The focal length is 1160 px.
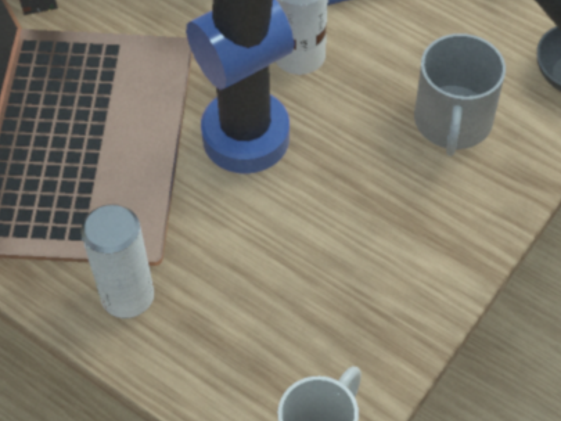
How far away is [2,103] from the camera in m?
1.290

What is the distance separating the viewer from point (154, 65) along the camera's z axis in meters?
1.318

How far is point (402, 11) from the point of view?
1376mm

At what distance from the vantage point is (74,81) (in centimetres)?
130.7

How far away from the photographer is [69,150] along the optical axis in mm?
1255

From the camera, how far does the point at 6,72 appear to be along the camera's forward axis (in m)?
1.303

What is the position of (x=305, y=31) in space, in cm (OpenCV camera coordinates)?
(2.7, -19.6, 126.3)

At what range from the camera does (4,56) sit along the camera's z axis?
51.22 inches

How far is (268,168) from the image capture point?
1249 mm

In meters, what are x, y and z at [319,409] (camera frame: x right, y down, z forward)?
(0.035, 0.182, 1.056)

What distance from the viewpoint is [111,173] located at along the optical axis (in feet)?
4.062
